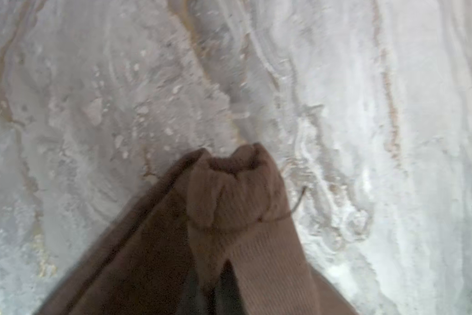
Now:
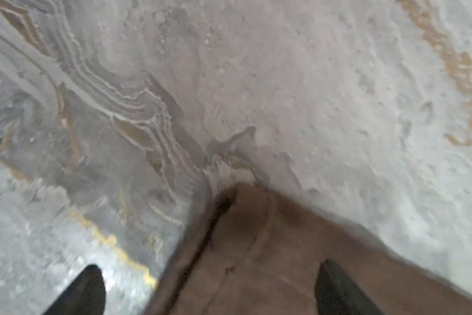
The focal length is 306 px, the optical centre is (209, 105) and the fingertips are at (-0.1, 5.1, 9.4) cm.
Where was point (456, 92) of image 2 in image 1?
[390, 125]
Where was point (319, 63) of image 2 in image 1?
[352, 86]
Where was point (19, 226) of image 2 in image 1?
[194, 110]
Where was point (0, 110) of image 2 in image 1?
[211, 30]
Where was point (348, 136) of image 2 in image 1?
[355, 128]
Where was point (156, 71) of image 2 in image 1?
[293, 52]
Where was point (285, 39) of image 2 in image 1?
[344, 67]
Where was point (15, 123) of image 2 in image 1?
[216, 42]
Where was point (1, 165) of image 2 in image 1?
[199, 64]
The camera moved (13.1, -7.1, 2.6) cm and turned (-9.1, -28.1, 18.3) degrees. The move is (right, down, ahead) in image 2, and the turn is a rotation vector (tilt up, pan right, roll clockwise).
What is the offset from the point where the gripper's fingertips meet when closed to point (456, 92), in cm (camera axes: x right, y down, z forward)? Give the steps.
Same point in image 1: (390, 125)
Lens distortion: small
Without the rotation = (390, 125) rotated by (9.1, 28.1, -18.3) degrees = (704, -61)
Shift in x = 704 - 456 = 248 px
Pixels from centre = 704 - 209 = 495 px
Depth = (focal length * move right - pixels from centre * move ahead) / shift = (306 * 13.1 - 495 * 2.6) / 248 = (4008.6 - 1287) / 248 = 2721.6 / 248 = 11.0 cm
Right of the camera = (x - centre x) * depth / focal length = (456 - 209) * 11.0 / 306 = 8.9 cm
Down from the camera = (y - centre y) * depth / focal length = (92 - 105) * 11.0 / 306 = -0.5 cm
Offset = (right, down, depth) - fingertips = (8.9, -0.5, 11.0) - (-0.1, 5.1, 9.4) = (9.0, -5.6, 1.6) cm
Between the fingers? no
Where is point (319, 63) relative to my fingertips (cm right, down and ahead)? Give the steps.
Same point in image 1: (352, 86)
Lens distortion: small
Without the rotation = (352, 86) rotated by (9.1, 28.1, -18.3) degrees = (594, -89)
Shift in x = 594 - 319 = 275 px
Pixels from centre = 594 - 209 = 385 px
Depth = (focal length * move right - pixels from centre * move ahead) / shift = (306 * 13.1 - 385 * 2.6) / 275 = (4008.6 - 1001) / 275 = 3007.6 / 275 = 10.9 cm
Right of the camera = (x - centre x) * depth / focal length = (319 - 209) * 10.9 / 306 = 3.9 cm
Down from the camera = (y - centre y) * depth / focal length = (63 - 105) * 10.9 / 306 = -1.5 cm
Offset = (right, down, depth) - fingertips = (3.9, -1.5, 10.9) - (-0.1, 5.1, 9.4) = (4.0, -6.6, 1.5) cm
Between the fingers? no
